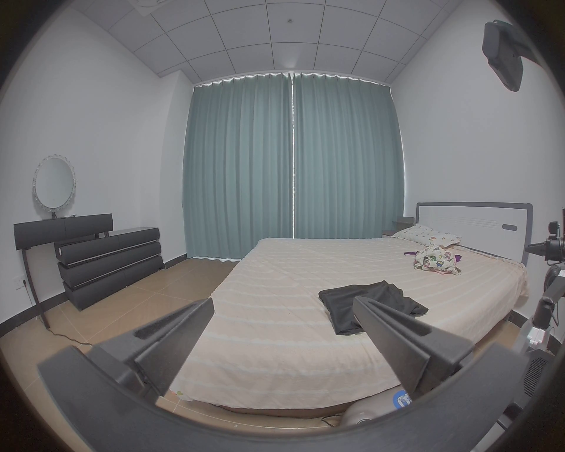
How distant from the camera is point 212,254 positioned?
7.036 feet

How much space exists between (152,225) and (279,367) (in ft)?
7.059

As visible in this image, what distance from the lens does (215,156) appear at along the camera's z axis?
195.0 cm

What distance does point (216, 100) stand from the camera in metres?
1.835

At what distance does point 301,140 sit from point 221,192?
1.303 m

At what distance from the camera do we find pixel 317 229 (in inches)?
79.08

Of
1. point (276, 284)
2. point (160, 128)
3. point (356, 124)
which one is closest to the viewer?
point (276, 284)

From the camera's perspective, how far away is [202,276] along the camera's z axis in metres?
1.580

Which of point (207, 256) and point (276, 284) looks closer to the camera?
point (276, 284)

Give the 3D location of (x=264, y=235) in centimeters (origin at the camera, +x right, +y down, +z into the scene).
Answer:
(-23.1, 12.9, 206.2)

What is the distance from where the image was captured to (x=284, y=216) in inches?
79.02

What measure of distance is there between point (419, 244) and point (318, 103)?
2200 millimetres

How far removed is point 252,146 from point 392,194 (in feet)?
6.928

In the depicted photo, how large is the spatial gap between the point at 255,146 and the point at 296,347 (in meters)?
2.144

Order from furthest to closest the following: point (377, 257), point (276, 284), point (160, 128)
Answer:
1. point (160, 128)
2. point (377, 257)
3. point (276, 284)

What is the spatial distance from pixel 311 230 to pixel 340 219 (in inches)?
16.68

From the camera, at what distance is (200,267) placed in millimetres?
1844

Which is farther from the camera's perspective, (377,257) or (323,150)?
(323,150)

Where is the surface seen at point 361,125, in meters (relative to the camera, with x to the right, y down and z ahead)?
(1.156, -1.451, 1.791)

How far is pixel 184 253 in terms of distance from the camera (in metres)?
2.095

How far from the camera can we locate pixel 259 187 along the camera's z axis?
198.2cm

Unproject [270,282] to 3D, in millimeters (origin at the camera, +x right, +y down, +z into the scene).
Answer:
(-47, 249, 651)

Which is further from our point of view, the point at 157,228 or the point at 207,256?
the point at 207,256
